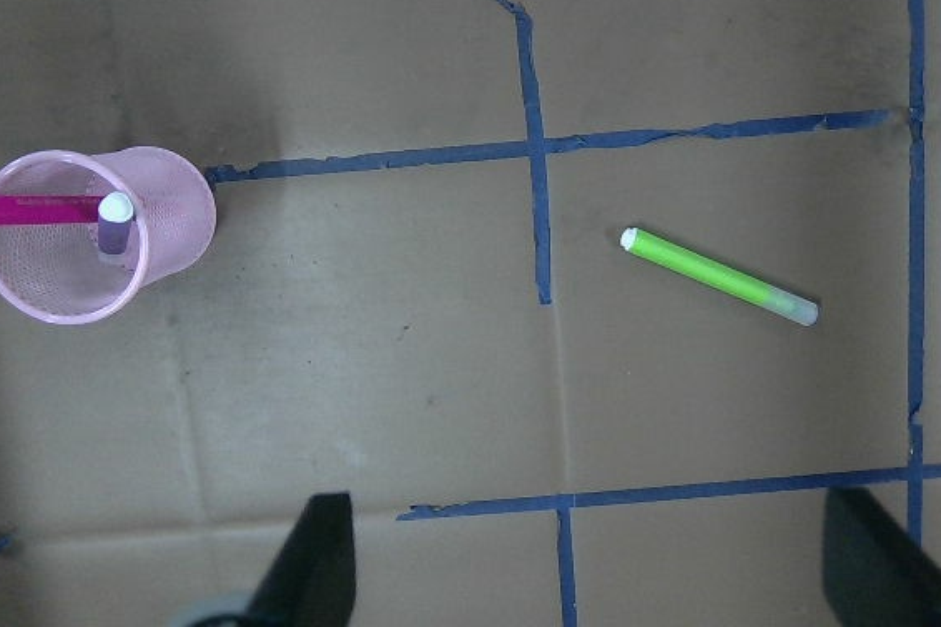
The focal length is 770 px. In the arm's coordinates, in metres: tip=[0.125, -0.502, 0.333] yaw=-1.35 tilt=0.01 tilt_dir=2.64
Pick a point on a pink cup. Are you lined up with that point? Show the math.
Pink cup: at (49, 270)
Spot straight below the gripper: (552, 264)
Offset right in the image ≈ -0.280 m
Offset up in the image ≈ 0.012 m
Image right, in the arm's axes = (cos(yaw), sin(yaw)) = (cos(-1.35), sin(-1.35)) = (0.219, -0.976)
Image up, in the arm's axes = (-sin(yaw), cos(yaw)) = (0.976, 0.219)
Move = offset right × image right + offset up × image up = -0.280 × (0.219, -0.976) + 0.012 × (0.976, 0.219) = (-0.050, 0.276) m
Goal = tip + move = (0.125, -0.502) + (-0.050, 0.276) = (0.075, -0.226) m
Distance to move = √((-0.050)² + 0.276²) = 0.280 m
Lined up (within 0.02 m)? 0.280 ≥ 0.02, so no
